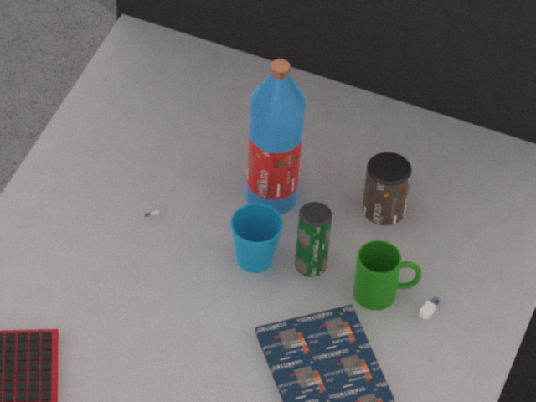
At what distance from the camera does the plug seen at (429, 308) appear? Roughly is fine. 3.1 m.
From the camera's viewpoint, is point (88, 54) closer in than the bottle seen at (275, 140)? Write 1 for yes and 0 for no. 0
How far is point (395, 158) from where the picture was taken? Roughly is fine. 3.2 m.
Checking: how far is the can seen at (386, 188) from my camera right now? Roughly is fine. 3.2 m.
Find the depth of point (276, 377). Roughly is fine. 3.0 m.
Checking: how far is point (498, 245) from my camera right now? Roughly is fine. 3.2 m.
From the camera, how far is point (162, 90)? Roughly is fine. 3.4 m.
